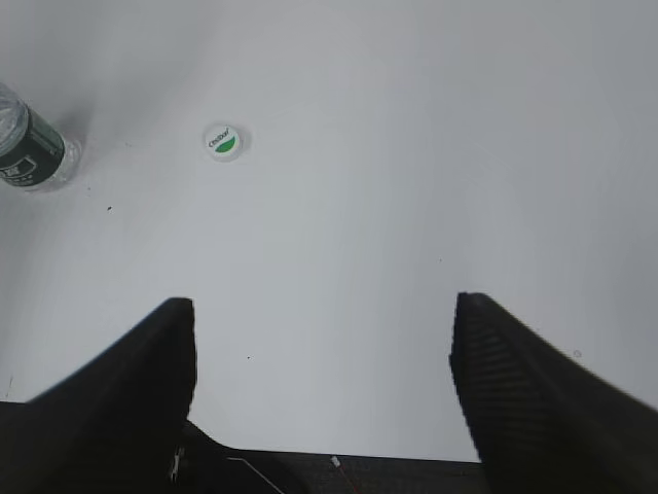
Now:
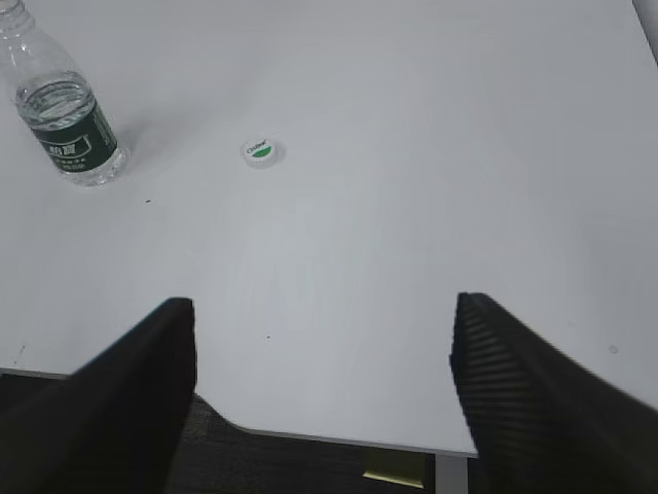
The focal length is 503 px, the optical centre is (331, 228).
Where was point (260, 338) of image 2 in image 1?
[239, 359]
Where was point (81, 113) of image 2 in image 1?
[17, 136]
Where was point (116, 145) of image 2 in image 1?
[64, 148]
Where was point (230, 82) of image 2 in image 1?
[182, 45]
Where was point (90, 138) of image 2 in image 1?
[33, 157]
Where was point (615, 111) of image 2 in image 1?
[611, 73]
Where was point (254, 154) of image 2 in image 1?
[217, 149]
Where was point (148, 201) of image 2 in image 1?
[109, 208]
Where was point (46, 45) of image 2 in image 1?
out of view
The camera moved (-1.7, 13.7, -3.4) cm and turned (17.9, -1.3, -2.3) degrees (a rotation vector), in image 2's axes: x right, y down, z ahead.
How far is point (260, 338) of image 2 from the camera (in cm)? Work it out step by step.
Match in image 1: (239, 359)
Lens distortion: small
With the camera's turn undone = (239, 359) rotated by (-17.9, 1.3, 2.3) degrees = (229, 543)
Disparity in y = 543 - 338 = 205 px
Pixels from centre = 543 - 228 = 315 px
Depth = (focal length * move down - pixels from centre * move ahead) / disparity = (503 * 13.7 - 315 * (-3.4)) / 205 = (6891.1 - (-1071)) / 205 = 7962.1 / 205 = 38.8 cm
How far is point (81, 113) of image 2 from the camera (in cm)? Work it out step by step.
Match in image 1: (17, 136)
Lens distortion: small
With the camera's turn undone = (17, 136) rotated by (-17.9, 1.3, 2.3) degrees = (37, 283)
Disparity in y = 283 - 113 = 170 px
Pixels from centre = 283 - 228 = 55 px
Depth = (focal length * move down - pixels from centre * move ahead) / disparity = (503 * 13.7 - 55 * (-3.4)) / 170 = (6891.1 - (-187)) / 170 = 7078.1 / 170 = 41.6 cm
